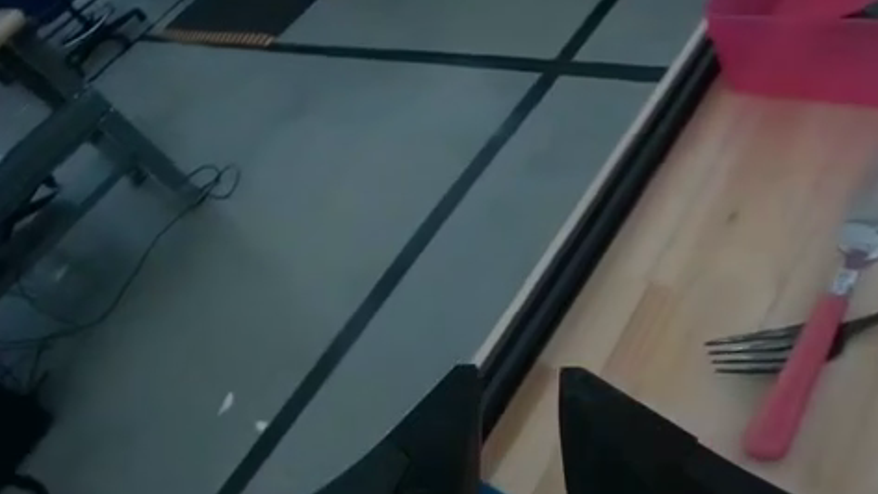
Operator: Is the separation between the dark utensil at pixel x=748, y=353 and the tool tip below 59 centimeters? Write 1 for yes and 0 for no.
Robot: 1
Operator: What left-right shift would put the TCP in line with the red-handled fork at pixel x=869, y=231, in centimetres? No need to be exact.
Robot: right: 21
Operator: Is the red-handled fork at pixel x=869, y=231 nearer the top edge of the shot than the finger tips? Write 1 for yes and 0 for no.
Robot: 1
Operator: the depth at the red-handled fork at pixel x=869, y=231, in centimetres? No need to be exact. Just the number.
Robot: 33
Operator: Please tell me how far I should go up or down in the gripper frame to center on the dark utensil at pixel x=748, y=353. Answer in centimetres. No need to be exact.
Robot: down: 8
